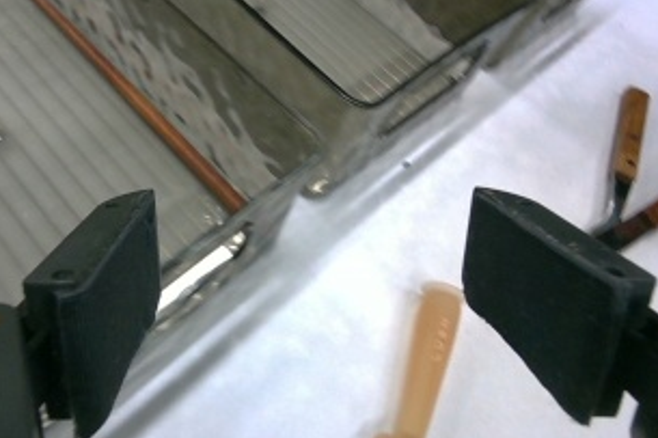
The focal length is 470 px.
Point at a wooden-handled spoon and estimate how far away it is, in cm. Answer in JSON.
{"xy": [423, 357], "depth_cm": 20.0}
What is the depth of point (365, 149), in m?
0.23
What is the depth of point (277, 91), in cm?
21.5
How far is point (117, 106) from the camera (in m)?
0.25
